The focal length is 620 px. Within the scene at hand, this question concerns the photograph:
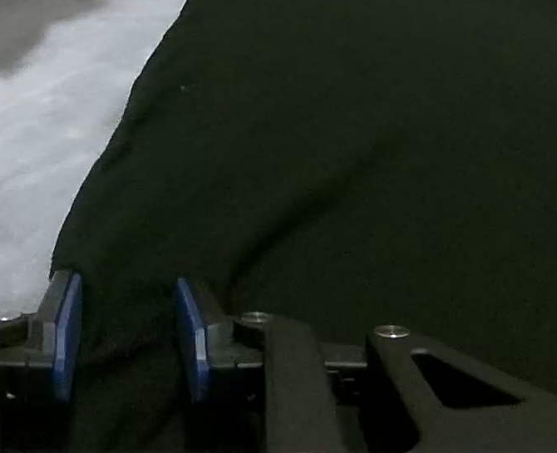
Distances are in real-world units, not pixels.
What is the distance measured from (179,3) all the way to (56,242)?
7.78 inches

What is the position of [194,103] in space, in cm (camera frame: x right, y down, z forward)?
(-3.4, -4.9, 24.4)

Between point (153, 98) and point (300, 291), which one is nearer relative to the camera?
point (300, 291)

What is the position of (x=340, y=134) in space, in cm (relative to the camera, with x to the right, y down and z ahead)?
(2.5, -3.6, 24.3)

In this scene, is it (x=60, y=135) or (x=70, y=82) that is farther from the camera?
(x=70, y=82)

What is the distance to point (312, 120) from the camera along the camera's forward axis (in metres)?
0.247

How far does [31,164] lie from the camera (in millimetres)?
206

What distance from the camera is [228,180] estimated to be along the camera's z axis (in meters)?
0.211

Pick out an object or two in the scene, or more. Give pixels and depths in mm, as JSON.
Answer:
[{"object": "black shirt", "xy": [414, 98], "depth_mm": 274}]

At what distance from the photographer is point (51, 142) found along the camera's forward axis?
0.218 m

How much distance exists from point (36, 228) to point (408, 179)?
0.133m

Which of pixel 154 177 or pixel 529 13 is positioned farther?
pixel 529 13

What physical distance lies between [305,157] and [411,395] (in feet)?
0.511

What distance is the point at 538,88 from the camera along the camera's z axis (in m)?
0.302

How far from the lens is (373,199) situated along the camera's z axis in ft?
0.711

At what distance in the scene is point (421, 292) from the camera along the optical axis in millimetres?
187

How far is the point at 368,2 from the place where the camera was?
1.165ft

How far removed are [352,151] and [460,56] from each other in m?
0.122
